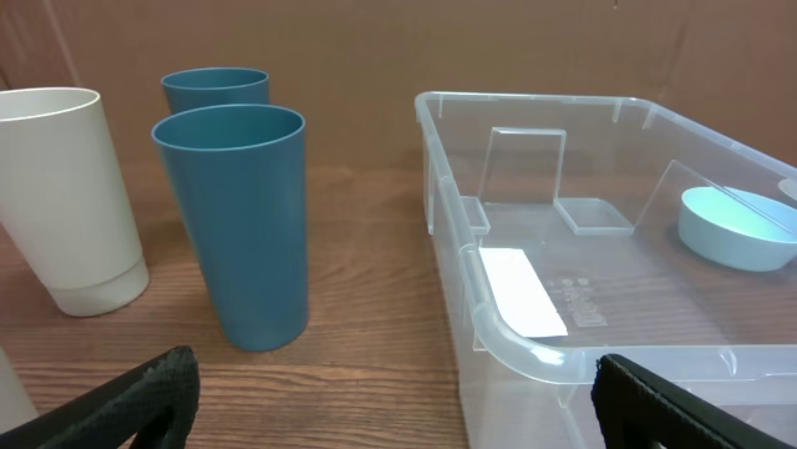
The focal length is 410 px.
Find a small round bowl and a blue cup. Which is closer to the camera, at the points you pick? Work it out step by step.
Small round bowl: pixel (726, 231), depth ≈ 34.2 cm
Blue cup: pixel (244, 245), depth ≈ 24.7 cm
Comparison: 24.7 < 34.2
Closer to the camera: blue cup
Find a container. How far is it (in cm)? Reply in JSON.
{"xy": [563, 173], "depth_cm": 48.5}
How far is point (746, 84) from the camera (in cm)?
55.6
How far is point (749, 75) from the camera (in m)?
0.550
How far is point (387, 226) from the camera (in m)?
0.467
